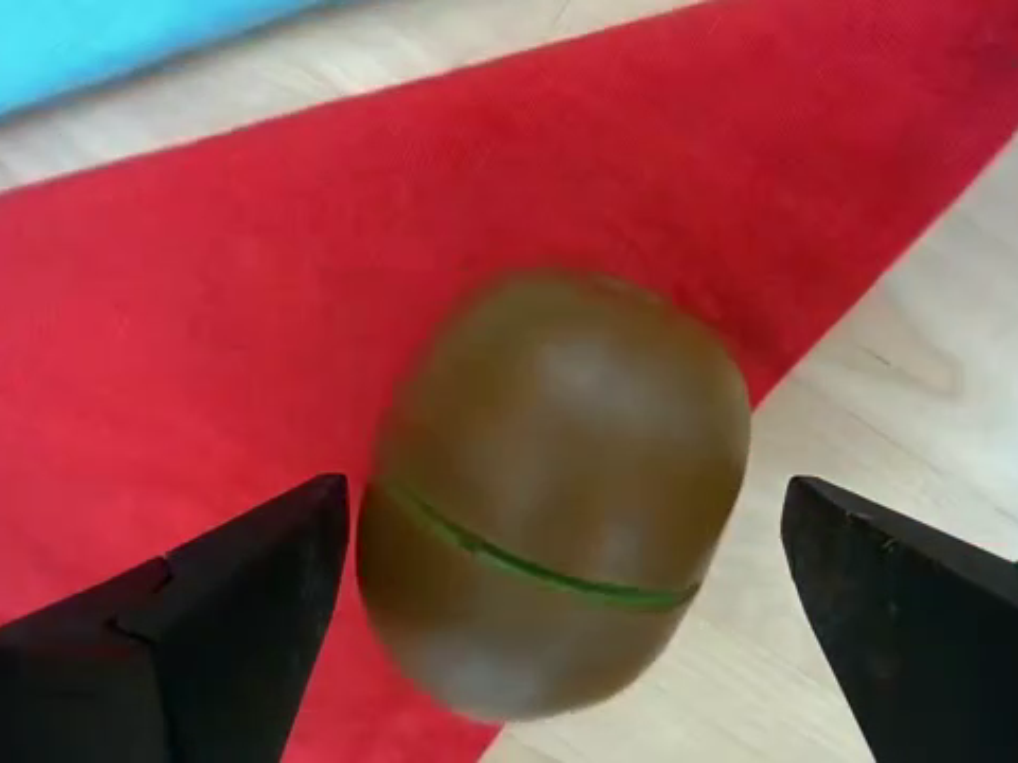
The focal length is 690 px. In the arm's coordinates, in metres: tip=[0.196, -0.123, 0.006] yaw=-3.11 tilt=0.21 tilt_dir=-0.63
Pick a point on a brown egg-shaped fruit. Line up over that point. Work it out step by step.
Brown egg-shaped fruit: pixel (554, 492)
Going straight down, the gripper lands at: (572, 509)
Offset right in the image: about -0.001 m
Offset up in the image: about 0.013 m
Image right, in the arm's axes = (cos(yaw), sin(yaw)) = (cos(-3.11), sin(-3.11)) = (-1.000, -0.032)
Image up, in the arm's axes = (-sin(yaw), cos(yaw)) = (0.032, -1.000)
Move = offset right * image right + offset up * image up = -0.001 * (-1.000, -0.032) + 0.013 * (0.032, -1.000) = (0.001, -0.013) m
Target = tip + move = (0.196, -0.123) + (0.001, -0.013) = (0.197, -0.136) m
Distance to move = sqrt(0.001^2 + (-0.013)^2) = 0.013 m
Lined up before moving (within 0.02 m)? 0.013 < 0.02, so yes
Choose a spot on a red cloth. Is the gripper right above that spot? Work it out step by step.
Red cloth: pixel (143, 363)
Going straight down, the gripper lands at: (572, 509)
Offset right in the image: about -0.079 m
Offset up in the image: about 0.021 m
Image right, in the arm's axes = (cos(yaw), sin(yaw)) = (cos(-3.11), sin(-3.11)) = (-1.000, -0.032)
Image up, in the arm's axes = (-sin(yaw), cos(yaw)) = (0.032, -1.000)
Move = offset right * image right + offset up * image up = -0.079 * (-1.000, -0.032) + 0.021 * (0.032, -1.000) = (0.080, -0.018) m
Target = tip + move = (0.196, -0.123) + (0.080, -0.018) = (0.276, -0.141) m
Distance to move = sqrt(0.080^2 + (-0.018)^2) = 0.082 m
Lined up (within 0.02 m)? 0.082 >= 0.02, so no
